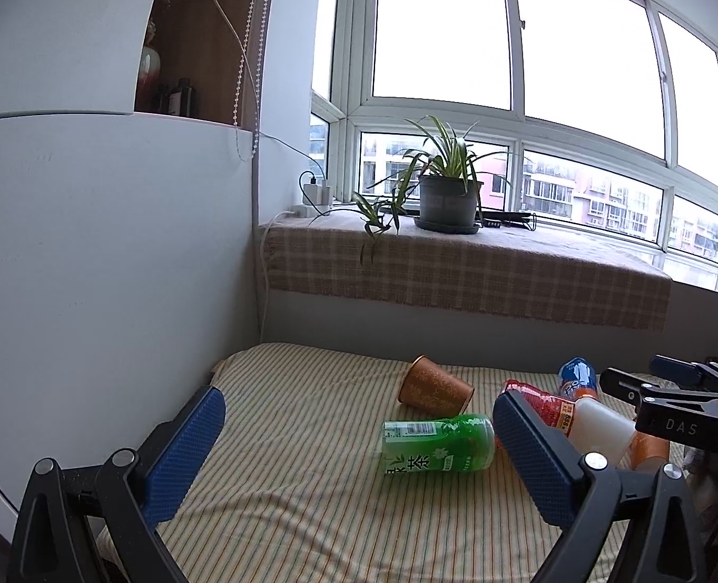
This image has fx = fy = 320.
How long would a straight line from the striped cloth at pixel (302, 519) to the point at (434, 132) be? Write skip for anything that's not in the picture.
129.7cm
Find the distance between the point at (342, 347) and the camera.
66.0cm
